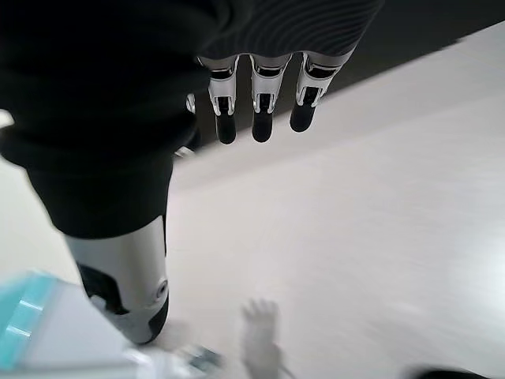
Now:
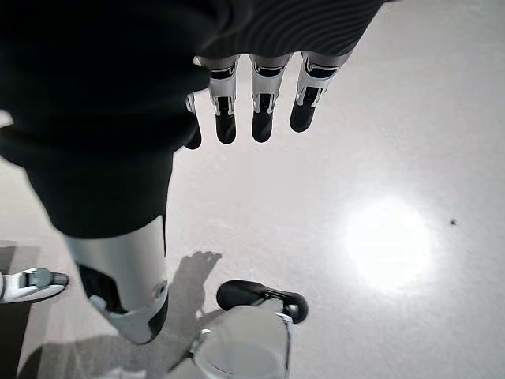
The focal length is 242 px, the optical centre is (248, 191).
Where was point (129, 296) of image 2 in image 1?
on the gripper
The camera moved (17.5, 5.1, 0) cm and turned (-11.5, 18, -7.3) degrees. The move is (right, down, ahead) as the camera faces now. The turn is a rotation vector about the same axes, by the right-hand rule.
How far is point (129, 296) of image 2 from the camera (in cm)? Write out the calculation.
In image 1: it moves with the camera, so can't triangulate
Depth ≈ 6.7 cm
